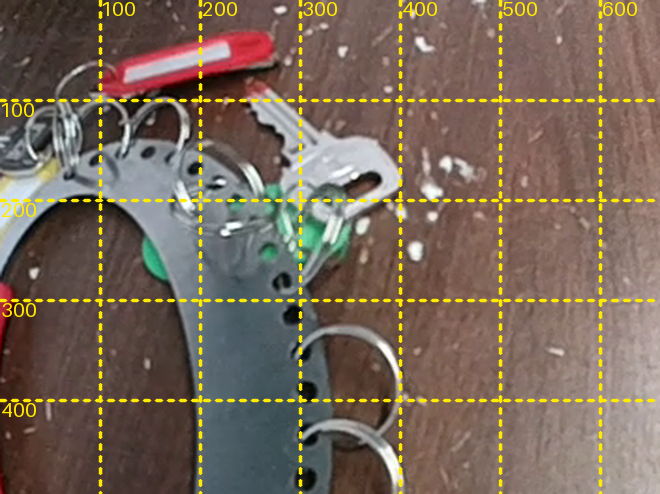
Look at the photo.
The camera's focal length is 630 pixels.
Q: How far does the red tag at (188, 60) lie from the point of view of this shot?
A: 6.4 inches.
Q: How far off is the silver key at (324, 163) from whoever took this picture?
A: 5.6 inches.
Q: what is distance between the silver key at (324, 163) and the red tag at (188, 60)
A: 2.1 inches.
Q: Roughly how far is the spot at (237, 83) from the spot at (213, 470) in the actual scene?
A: 4.0 inches.
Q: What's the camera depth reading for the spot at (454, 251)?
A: 5.1 inches.
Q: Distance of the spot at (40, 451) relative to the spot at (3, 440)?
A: 0.5 inches.
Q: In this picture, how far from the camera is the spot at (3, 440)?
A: 5.0 inches.
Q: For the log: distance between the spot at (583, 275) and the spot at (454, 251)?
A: 1.1 inches.
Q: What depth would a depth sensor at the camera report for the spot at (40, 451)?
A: 4.9 inches.
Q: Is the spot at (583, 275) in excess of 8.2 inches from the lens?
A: Nope.
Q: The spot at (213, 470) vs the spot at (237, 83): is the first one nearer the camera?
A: Yep.
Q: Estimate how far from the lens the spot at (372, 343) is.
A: 4.8 inches.
